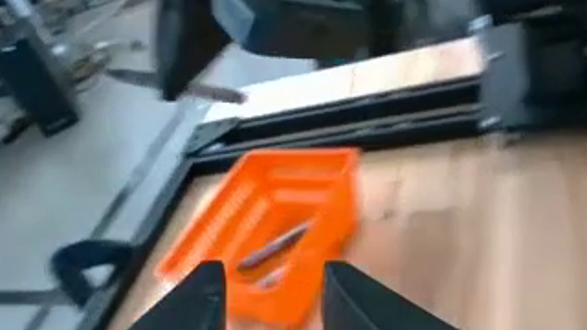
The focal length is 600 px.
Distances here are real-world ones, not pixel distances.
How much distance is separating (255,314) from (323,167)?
137mm

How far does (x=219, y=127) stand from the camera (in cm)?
68.6

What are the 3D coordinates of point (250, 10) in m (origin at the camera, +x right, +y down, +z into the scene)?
(-0.015, -0.053, 0.206)

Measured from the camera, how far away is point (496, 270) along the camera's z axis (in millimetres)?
413

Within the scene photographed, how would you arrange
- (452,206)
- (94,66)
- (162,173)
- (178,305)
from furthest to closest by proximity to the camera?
(94,66) > (162,173) > (452,206) > (178,305)

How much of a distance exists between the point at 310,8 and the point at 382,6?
200.3cm

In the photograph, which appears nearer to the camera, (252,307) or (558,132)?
(252,307)

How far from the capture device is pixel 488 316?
0.386m

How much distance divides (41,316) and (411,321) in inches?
89.88

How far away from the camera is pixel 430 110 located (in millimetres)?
588

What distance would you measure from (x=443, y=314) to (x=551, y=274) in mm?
72

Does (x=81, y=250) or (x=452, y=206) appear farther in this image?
(x=81, y=250)

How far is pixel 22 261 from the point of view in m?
2.464

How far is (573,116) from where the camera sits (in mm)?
484

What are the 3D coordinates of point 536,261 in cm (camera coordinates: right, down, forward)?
(15.8, 6.4, 40.7)

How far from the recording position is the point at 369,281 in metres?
0.095

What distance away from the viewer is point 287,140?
2.040ft

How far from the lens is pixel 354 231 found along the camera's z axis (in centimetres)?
49.2

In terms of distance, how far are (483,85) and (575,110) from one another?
89 mm

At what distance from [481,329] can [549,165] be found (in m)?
0.159

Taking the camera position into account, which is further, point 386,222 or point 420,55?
point 420,55

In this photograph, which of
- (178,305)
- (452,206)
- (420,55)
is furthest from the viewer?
(420,55)

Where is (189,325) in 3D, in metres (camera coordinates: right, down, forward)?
(-0.013, 0.021, 0.075)
